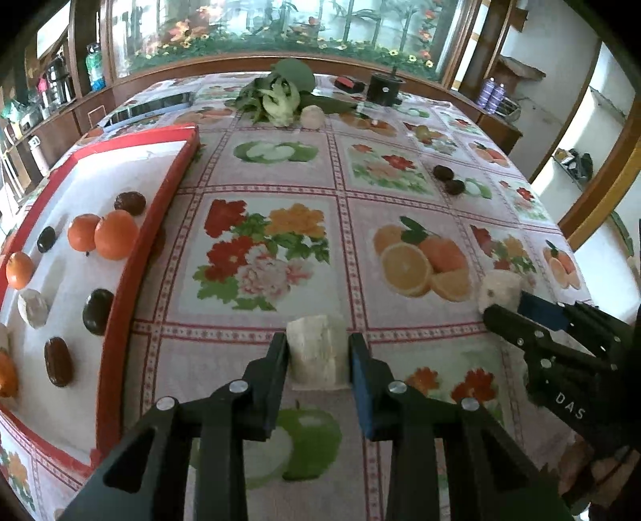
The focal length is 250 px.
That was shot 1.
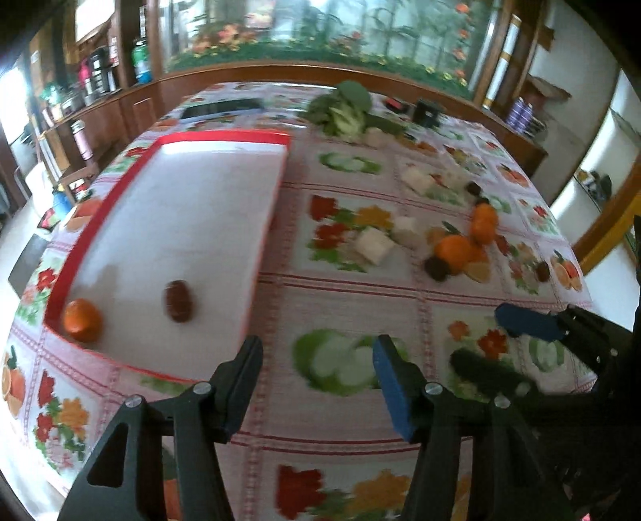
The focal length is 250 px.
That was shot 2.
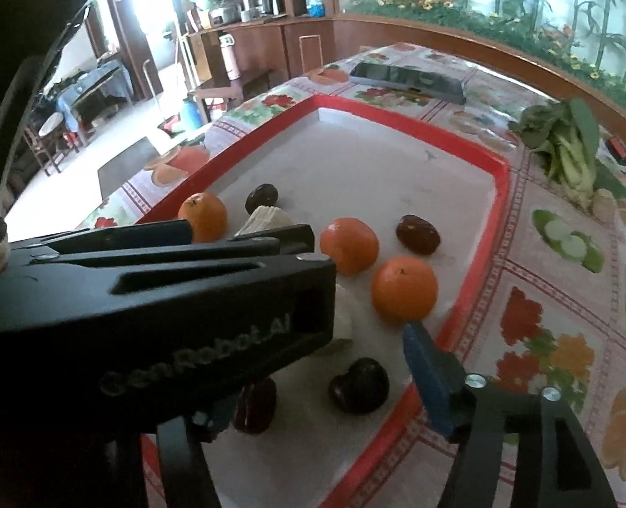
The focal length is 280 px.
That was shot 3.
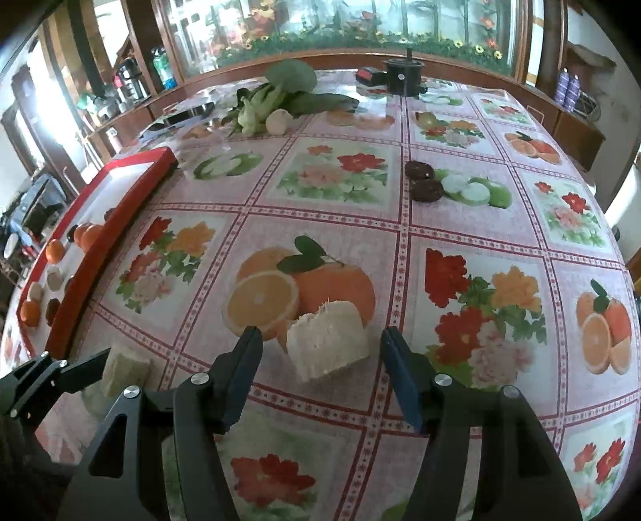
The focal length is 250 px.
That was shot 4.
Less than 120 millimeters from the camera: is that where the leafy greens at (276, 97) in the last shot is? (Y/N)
N
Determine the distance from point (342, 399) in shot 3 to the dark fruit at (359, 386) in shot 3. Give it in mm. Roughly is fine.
Roughly 10 millimeters
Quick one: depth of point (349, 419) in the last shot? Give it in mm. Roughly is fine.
Roughly 103 millimeters
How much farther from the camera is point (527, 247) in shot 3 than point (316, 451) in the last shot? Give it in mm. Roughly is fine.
67 millimeters
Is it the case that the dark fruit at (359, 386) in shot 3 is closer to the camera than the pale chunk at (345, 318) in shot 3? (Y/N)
Y
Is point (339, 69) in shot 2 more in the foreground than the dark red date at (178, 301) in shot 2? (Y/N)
N
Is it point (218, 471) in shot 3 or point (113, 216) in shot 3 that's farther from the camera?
Point (113, 216) in shot 3
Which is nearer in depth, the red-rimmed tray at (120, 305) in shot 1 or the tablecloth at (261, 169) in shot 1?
The red-rimmed tray
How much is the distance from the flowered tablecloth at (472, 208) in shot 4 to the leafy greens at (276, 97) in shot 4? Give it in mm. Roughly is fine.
Roughly 271 millimeters
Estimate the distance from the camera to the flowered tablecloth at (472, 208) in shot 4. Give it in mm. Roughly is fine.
Roughly 165 millimeters
